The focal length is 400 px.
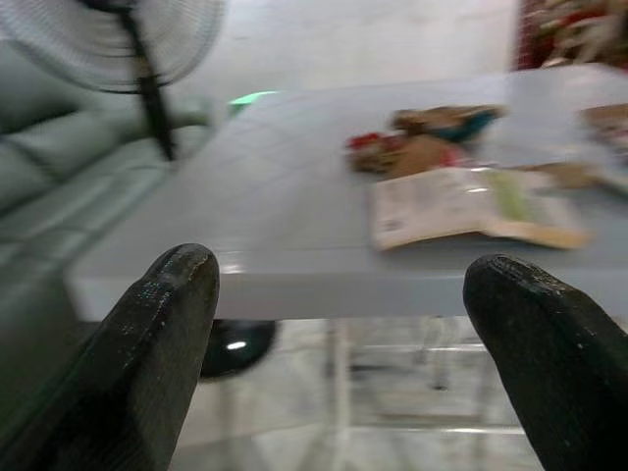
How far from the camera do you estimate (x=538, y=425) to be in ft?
0.243

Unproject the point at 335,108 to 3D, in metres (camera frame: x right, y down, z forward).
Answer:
(0.037, -0.258, 0.814)

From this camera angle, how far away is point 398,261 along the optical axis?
288 millimetres

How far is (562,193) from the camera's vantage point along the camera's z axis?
0.335 m

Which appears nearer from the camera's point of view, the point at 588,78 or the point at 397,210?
the point at 397,210

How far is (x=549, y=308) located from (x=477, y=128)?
45.3 cm

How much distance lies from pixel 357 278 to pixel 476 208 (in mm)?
101

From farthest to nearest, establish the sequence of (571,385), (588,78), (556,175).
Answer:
(588,78) > (556,175) > (571,385)

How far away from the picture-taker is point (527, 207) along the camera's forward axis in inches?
11.44

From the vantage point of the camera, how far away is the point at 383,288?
0.938ft

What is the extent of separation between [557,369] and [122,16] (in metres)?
0.925

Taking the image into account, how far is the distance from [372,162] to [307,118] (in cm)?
37.1

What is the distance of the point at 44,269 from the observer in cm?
93.8

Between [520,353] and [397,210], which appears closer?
[520,353]

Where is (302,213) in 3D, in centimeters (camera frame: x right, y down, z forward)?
(-1.3, -2.0, 37.2)

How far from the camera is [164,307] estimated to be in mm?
70

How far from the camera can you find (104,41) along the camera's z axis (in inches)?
30.73

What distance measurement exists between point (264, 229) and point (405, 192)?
127mm

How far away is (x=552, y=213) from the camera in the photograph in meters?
0.285

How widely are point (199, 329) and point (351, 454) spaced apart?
0.932m

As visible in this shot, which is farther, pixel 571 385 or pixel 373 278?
pixel 373 278

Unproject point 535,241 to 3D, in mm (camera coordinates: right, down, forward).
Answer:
(150, 5, 273)

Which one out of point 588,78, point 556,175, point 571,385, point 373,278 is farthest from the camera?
point 588,78
